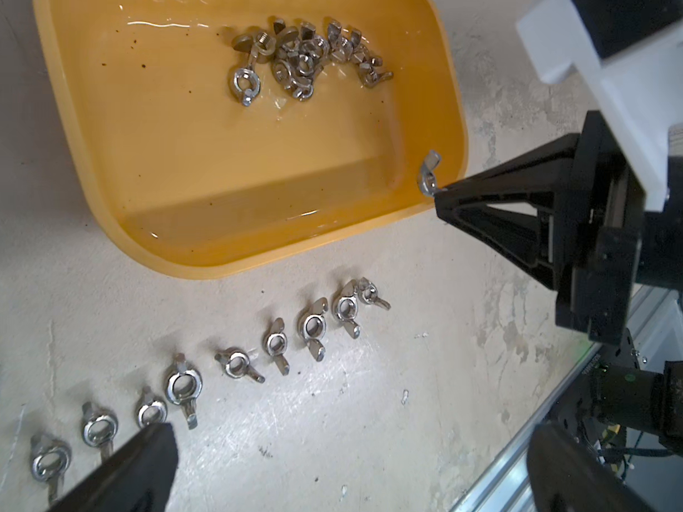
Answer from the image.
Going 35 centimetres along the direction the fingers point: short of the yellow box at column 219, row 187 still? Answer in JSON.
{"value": false}
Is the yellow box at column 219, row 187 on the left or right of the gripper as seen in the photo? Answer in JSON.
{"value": "left"}
